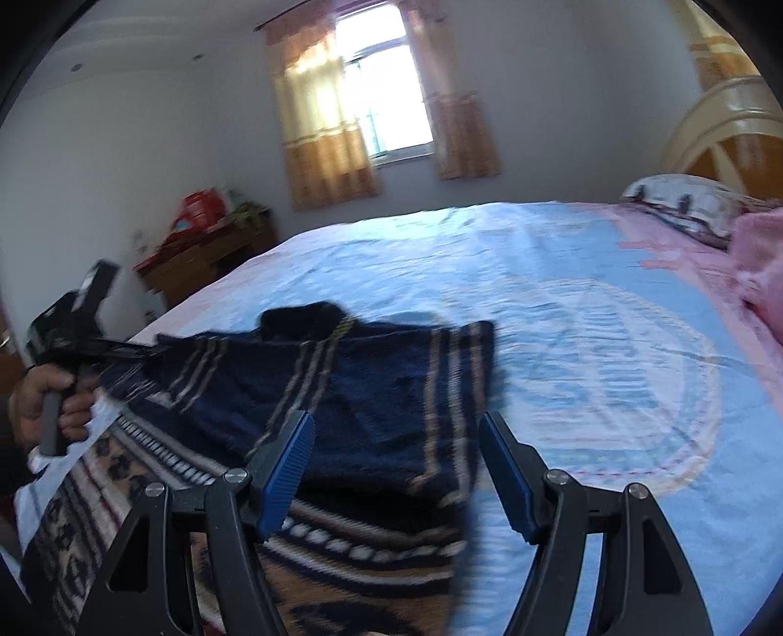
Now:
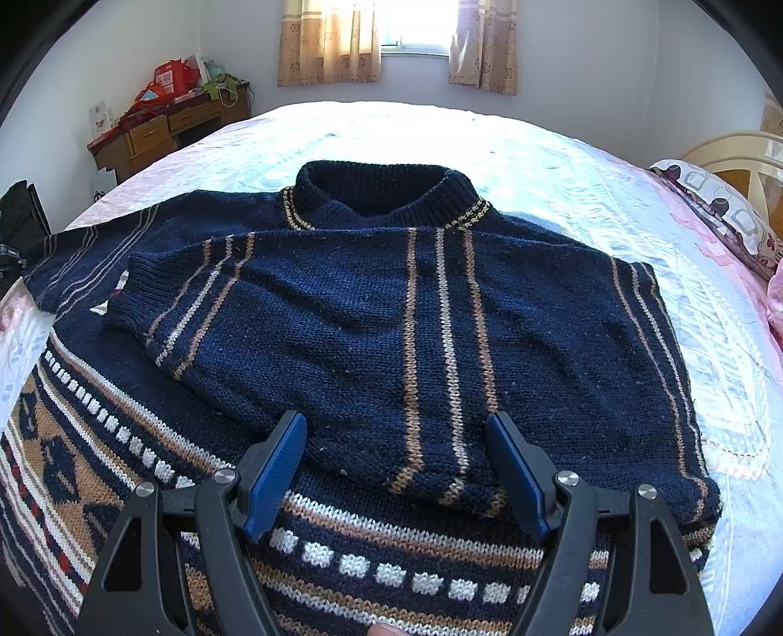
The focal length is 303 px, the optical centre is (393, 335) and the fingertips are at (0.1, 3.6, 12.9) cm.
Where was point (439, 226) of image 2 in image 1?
[323, 340]
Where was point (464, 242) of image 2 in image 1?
[329, 348]
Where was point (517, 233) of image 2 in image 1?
[370, 333]
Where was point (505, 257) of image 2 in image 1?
[350, 352]
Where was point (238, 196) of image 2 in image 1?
[232, 333]
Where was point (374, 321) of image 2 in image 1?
[268, 396]
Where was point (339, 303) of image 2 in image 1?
[257, 388]
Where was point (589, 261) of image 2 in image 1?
[409, 339]
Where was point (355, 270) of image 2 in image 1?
[270, 371]
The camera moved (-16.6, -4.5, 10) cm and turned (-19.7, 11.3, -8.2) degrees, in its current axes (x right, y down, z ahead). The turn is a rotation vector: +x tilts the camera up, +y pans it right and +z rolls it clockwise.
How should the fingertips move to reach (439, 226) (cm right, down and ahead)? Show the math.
Match in image 1: (323, 340)
Lens distortion: small
With the camera's turn undone = (323, 340) rotated by (19.7, -11.3, 8.2) degrees = (257, 212)
Disparity in x = 257 − 439 = -182 px
Pixels from centre = 257 − 393 = -136 px
Depth = (focal length × move right − pixels from centre × move ahead) ÷ disparity = (303 × (-16.6) − (-136) × 10) ÷ (-182) = (-5029.8 − (-1360)) ÷ (-182) = -3669.8 ÷ (-182) = 20.2 cm
Right of the camera ≈ 3.2 cm
Down from the camera ≈ -7.7 cm
From the fingertips = (right, down, depth) − fingertips = (3.2, -7.7, 20.2) − (0.1, 3.6, 12.9) = (3.1, -11.3, 7.3) cm
Between the fingers? no
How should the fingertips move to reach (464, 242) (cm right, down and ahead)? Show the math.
Match in image 1: (329, 348)
Lens distortion: small
With the camera's turn undone = (329, 348) rotated by (19.7, -11.3, 8.2) degrees = (264, 223)
Disparity in x = 264 − 464 = -200 px
Pixels from centre = 264 − 393 = -129 px
Depth = (focal length × move right − pixels from centre × move ahead) ÷ disparity = (303 × (-16.6) − (-129) × 10) ÷ (-200) = (-5029.8 − (-1290)) ÷ (-200) = -3739.8 ÷ (-200) = 18.7 cm
Right of the camera ≈ 4.6 cm
Down from the camera ≈ -6.1 cm
From the fingertips = (right, down, depth) − fingertips = (4.6, -6.1, 18.7) − (0.1, 3.6, 12.9) = (4.5, -9.7, 5.8) cm
Between the fingers? no
